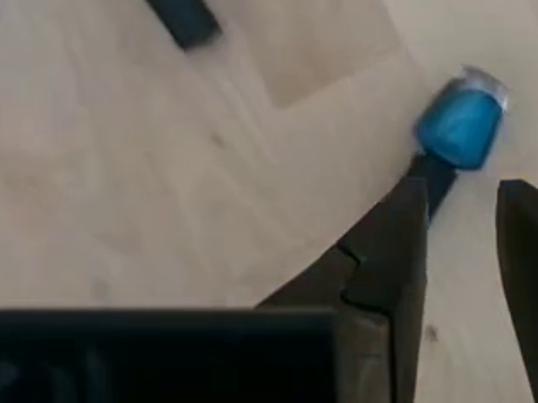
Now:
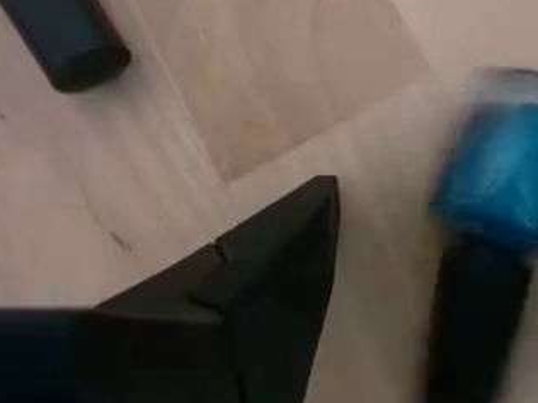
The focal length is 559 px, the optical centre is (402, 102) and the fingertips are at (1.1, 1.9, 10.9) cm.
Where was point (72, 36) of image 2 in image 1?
[190, 20]
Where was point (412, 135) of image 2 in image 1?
[391, 86]
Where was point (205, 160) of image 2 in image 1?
[266, 96]
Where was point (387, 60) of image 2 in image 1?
[376, 38]
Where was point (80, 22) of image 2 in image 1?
[194, 12]
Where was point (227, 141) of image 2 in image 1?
[278, 83]
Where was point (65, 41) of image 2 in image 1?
[186, 24]
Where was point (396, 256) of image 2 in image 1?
[377, 152]
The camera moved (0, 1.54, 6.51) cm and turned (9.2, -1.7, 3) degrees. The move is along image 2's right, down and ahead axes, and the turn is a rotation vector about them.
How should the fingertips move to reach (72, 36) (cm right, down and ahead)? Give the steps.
Match in image 1: (190, 20)
Lens distortion: small
Corrected for the turn = (190, 20) rotated by (-9.2, 1.7, -3) degrees = (209, 121)
Shift in x = 209 - 72 = 137 px
Pixels from centre = 209 - 402 = -193 px
Depth = (focal length · move right - pixels from centre · move ahead) / shift = (559 · 0 - (-193) · 6.51) / 137 = (0 - (-1256.43)) / 137 = 1256.43 / 137 = 9.2 cm
Right of the camera = (x - centre x) · depth / focal length = (72 - 402) · 9.2 / 559 = -5.4 cm
Down from the camera = (y - centre y) · depth / focal length = (36 - 102) · 9.2 / 559 = -1.1 cm
Offset = (right, down, depth) - fingertips = (-5.4, -1.1, 9.2) - (1.1, 1.9, 10.9) = (-6.5, -3.0, -1.7) cm
Would the fingertips close on that exact spot? no
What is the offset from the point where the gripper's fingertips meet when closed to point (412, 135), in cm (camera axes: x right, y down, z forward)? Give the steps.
Match in image 1: (391, 86)
Lens distortion: small
Corrected for the turn = (391, 86) rotated by (-9.2, 1.7, -3) degrees = (409, 176)
Shift in y = 176 - 135 = 41 px
Pixels from centre = 176 - 102 = 74 px
Depth = (focal length · move down - pixels from centre · move ahead) / shift = (559 · 1.54 - 74 · 6.51) / 41 = (860.86 - 481.74) / 41 = 379.12 / 41 = 9.2 cm
Right of the camera = (x - centre x) · depth / focal length = (412 - 402) · 9.2 / 559 = 0.2 cm
Down from the camera = (y - centre y) · depth / focal length = (135 - 102) · 9.2 / 559 = 0.5 cm
Offset = (right, down, depth) - fingertips = (0.2, 0.5, 9.2) - (1.1, 1.9, 10.9) = (-0.9, -1.4, -1.7) cm
Would the fingertips close on that exact spot? no
